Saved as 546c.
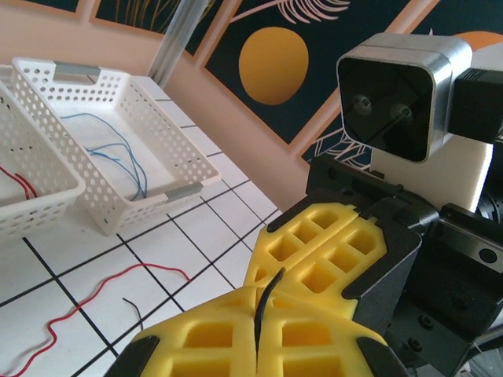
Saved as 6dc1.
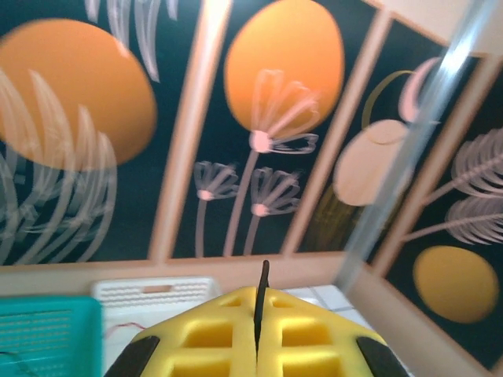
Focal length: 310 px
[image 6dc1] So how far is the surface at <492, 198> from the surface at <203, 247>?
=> 65.7 cm
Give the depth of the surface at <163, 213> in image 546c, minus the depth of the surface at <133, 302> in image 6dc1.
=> -14.7 cm
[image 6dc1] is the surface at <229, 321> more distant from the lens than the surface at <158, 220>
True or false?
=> false
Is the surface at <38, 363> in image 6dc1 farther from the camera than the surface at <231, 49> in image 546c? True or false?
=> false
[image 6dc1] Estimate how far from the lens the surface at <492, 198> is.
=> 68.2 cm
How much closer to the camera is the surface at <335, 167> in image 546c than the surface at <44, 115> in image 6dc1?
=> 29.9 cm
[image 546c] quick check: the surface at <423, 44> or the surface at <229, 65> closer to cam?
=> the surface at <423, 44>
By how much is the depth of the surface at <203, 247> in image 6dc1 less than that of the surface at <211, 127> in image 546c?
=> 13.8 cm
